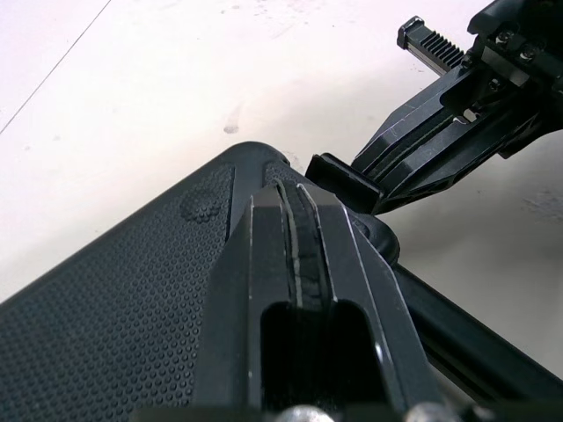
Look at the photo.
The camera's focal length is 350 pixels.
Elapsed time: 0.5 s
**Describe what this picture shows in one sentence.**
A robot gripper's dark jaws are at the corner of a black, bumpy-textured object on a pale surface, with another black mechanical gripper reaching in from the upper right.

**I need to know which of the pebbled lid near 115,308 and point 351,178 is farther from the camera.**
point 351,178

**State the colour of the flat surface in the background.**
Off-white

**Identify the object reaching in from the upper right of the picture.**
It is a black mechanical gripper with a toothed bar sticking out of it.

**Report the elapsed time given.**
The elapsed time is 0.5 s.

